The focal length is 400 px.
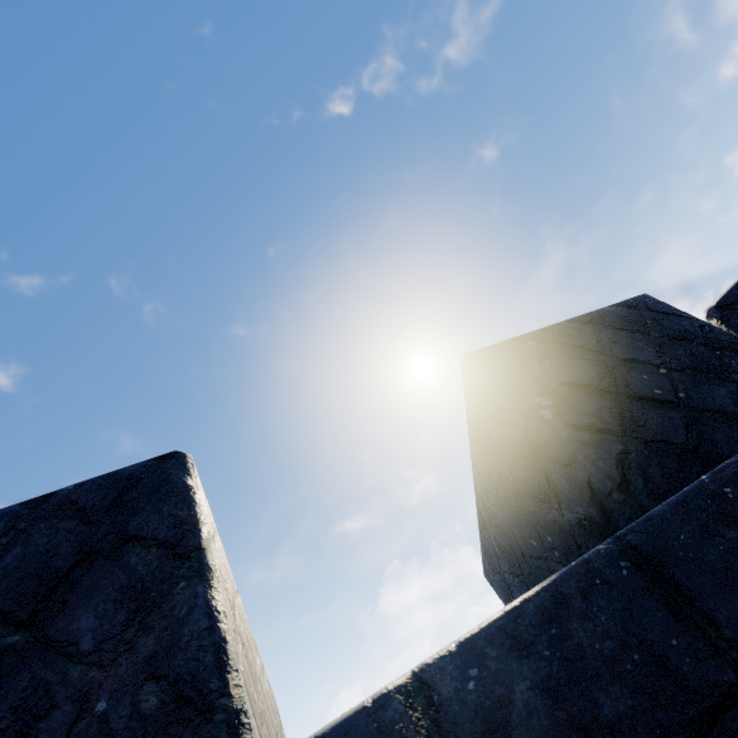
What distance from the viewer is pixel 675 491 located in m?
1.29

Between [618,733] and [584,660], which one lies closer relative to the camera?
[618,733]

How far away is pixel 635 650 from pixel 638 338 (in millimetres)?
1644

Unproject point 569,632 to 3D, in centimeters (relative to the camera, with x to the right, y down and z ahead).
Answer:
(36, 48, 74)

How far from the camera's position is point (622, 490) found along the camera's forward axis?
1.31 metres

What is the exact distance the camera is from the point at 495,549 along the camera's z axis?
2.07 m

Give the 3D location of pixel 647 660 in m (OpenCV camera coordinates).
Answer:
(0.49, 0.51, 0.71)

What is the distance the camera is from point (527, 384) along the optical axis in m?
1.69

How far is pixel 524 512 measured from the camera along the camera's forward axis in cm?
176

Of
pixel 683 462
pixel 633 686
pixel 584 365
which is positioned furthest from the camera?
pixel 584 365

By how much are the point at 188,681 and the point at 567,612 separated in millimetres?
816

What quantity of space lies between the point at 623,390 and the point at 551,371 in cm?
28

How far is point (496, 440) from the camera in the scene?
5.90ft

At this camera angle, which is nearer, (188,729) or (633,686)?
(633,686)

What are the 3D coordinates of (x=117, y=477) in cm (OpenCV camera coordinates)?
(-81, 35, 131)

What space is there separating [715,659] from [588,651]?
220 millimetres

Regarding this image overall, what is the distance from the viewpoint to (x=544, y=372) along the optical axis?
1.75 metres

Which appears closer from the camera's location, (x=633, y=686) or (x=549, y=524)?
(x=633, y=686)

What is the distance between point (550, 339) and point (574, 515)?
826 millimetres

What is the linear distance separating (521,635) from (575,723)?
0.43ft

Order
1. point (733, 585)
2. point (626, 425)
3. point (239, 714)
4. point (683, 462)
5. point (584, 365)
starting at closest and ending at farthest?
point (733, 585) < point (239, 714) < point (683, 462) < point (626, 425) < point (584, 365)

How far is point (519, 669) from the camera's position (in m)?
0.69

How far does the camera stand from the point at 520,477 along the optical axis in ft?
5.64
